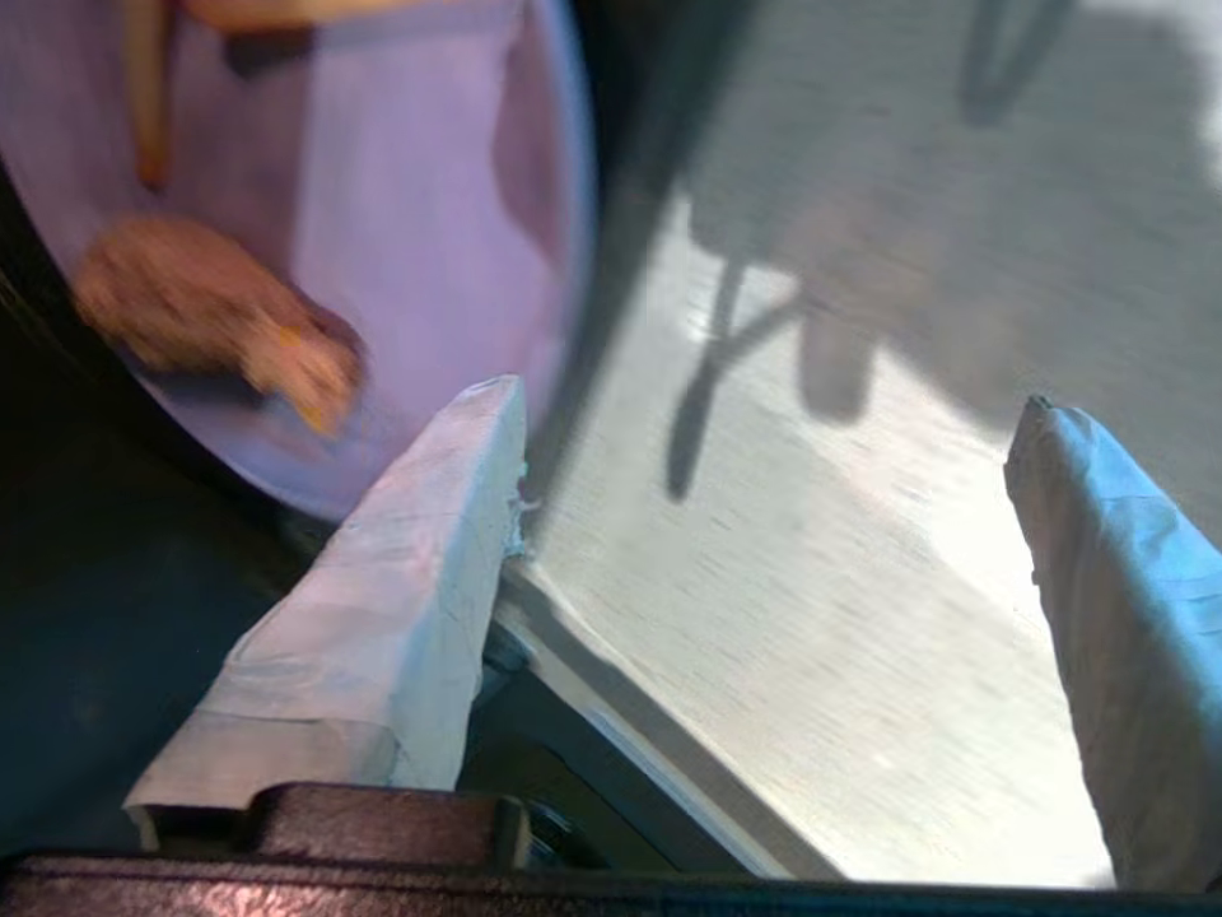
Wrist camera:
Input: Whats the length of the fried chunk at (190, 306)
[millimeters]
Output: Around 81 millimeters, longest side.
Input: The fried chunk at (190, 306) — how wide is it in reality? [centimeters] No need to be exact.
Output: Maybe 4 centimeters.
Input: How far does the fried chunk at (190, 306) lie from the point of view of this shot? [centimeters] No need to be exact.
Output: 22 centimeters from the camera.
